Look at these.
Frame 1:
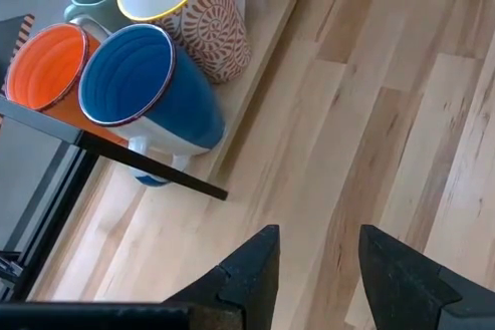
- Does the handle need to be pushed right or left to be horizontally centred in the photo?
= right
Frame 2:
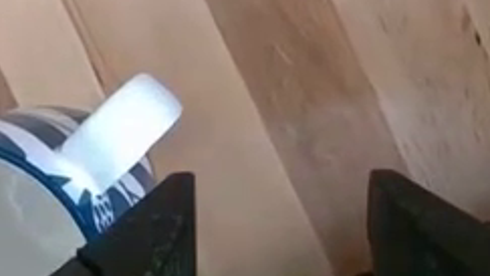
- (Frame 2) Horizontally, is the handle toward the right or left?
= left
